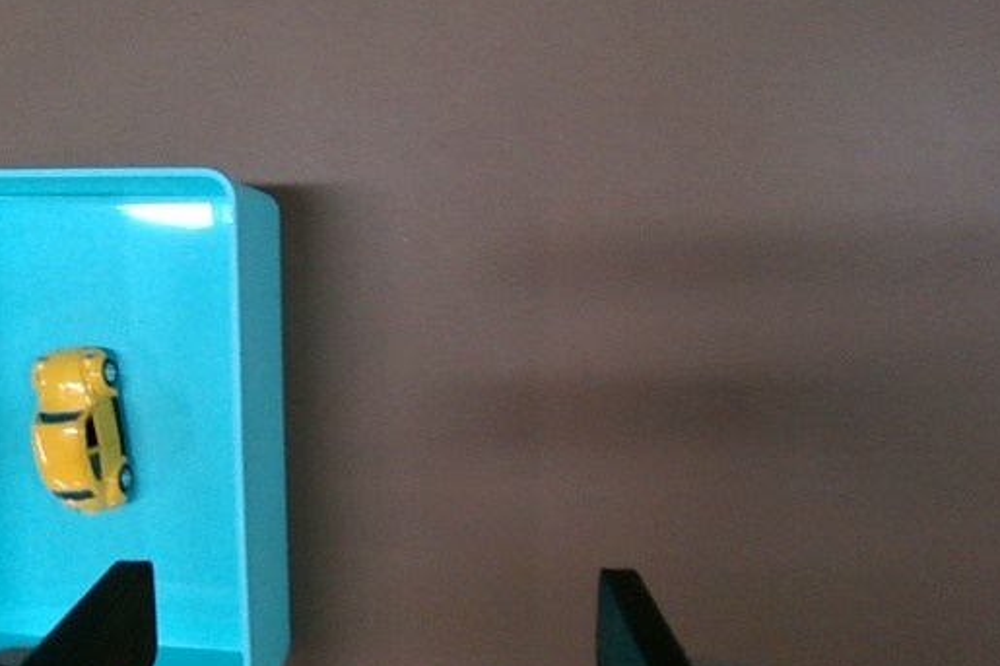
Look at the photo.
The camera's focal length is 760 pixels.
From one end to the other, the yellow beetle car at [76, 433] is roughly 10.2 cm.
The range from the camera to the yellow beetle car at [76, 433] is 44.8 cm.
